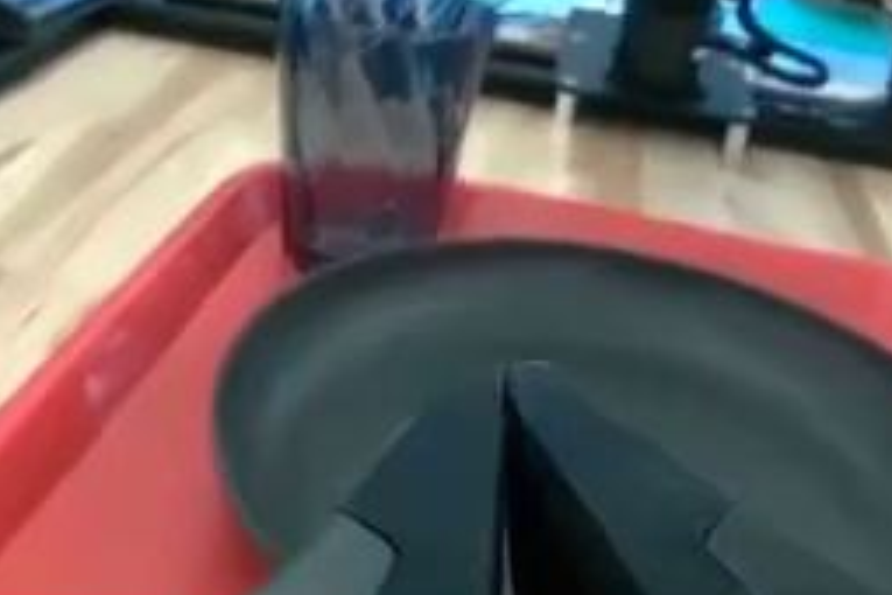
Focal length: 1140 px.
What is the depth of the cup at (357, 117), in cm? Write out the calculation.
Real size ≈ 7.7 cm
Edge pixels: (281, 117), (470, 117)
Apparent size = 470 − 281 = 189 px
Distance from the camera = focal length × real size / apparent size = 1140 × 7.7 / 189 = 46.4 cm
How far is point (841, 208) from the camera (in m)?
0.652
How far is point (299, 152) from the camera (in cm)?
45.2
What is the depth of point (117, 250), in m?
0.497
